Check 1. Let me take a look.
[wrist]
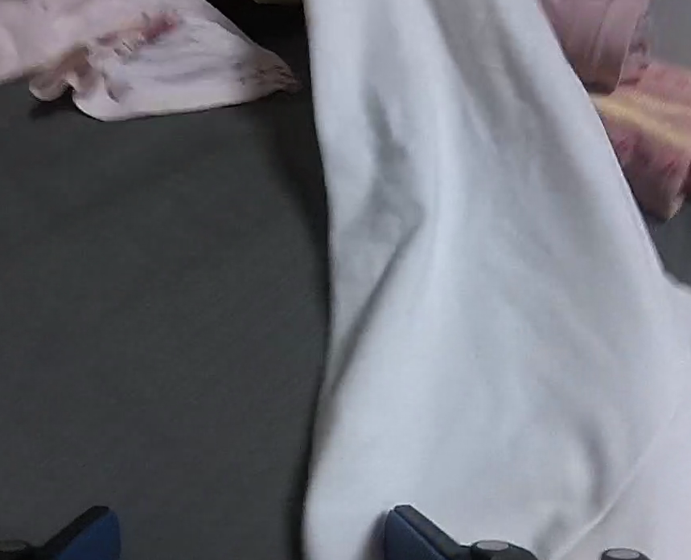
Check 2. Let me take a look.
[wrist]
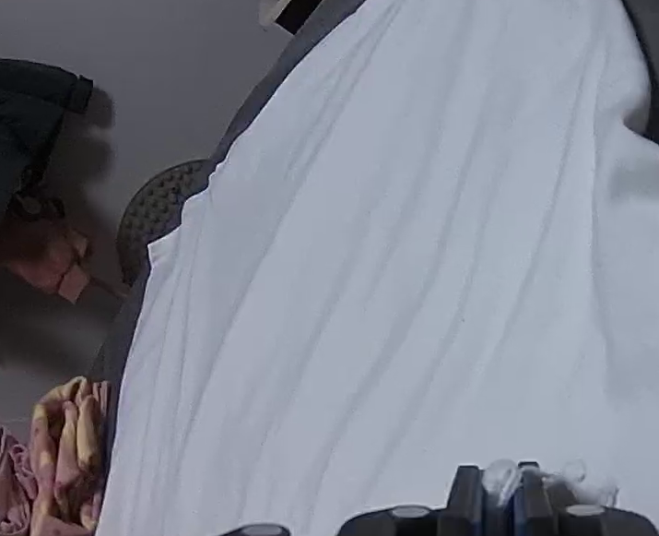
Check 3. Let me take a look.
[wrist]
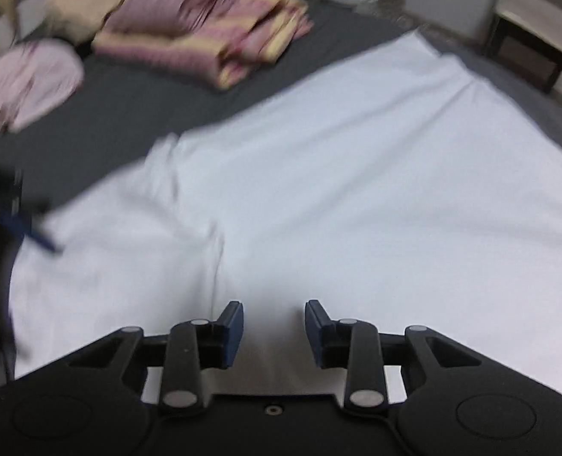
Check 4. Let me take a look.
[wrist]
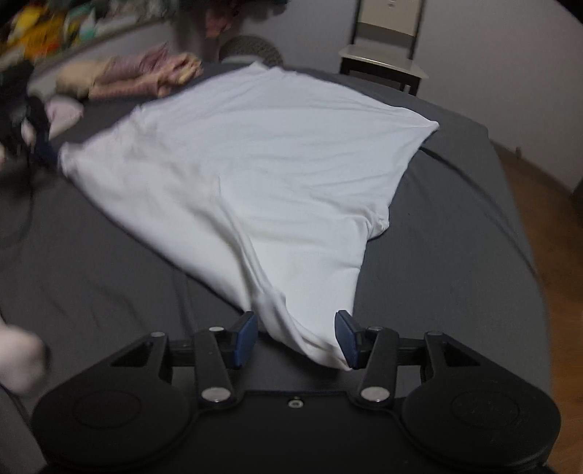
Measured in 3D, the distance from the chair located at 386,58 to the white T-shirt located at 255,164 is 1270 millimeters.
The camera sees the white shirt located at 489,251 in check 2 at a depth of 200 millimeters.
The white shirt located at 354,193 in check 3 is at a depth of 221 millimeters.
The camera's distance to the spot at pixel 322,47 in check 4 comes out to 1321 millimeters.
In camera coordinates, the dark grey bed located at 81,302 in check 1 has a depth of 198 millimeters.
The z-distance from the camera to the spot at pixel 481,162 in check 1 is 198 millimeters.
